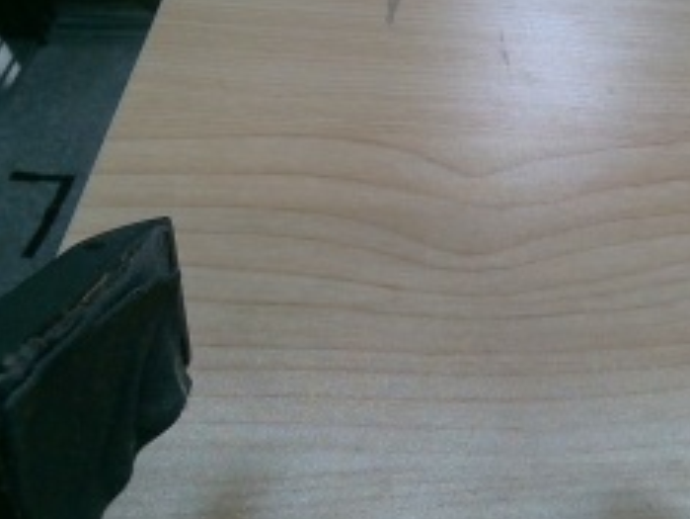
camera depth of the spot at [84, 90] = 1.262 m
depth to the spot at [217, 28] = 0.195 m
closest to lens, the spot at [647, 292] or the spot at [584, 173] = the spot at [647, 292]
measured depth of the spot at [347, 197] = 0.153 m
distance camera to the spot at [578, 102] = 0.173 m
